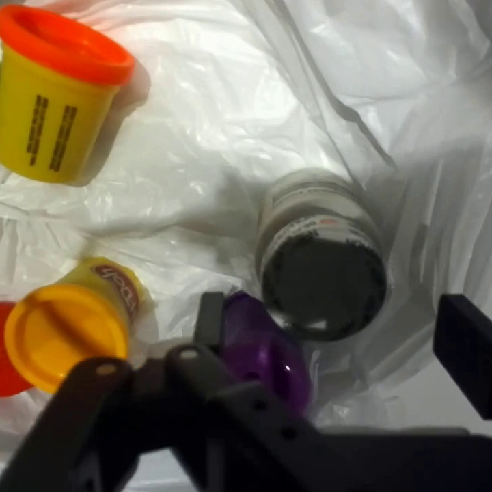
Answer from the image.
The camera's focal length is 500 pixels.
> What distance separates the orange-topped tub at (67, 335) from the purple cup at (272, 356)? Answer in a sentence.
The distance of the orange-topped tub at (67, 335) from the purple cup at (272, 356) is about 0.085 m.
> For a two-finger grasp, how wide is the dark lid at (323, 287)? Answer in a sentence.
To fit around the dark lid at (323, 287), the fingers should spread 0.038 m.
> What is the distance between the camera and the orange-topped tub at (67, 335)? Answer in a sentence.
The orange-topped tub at (67, 335) lies at roughly 0.206 m from the camera.
